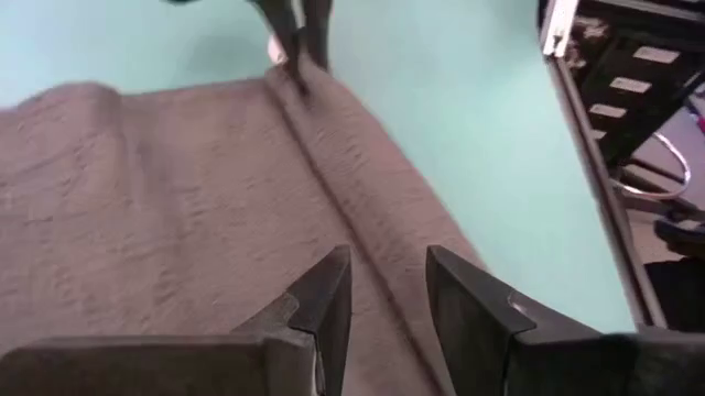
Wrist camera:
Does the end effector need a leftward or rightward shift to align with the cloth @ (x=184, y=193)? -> I'd say left.
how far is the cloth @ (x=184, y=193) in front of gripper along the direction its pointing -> The cloth @ (x=184, y=193): 0.094 meters.
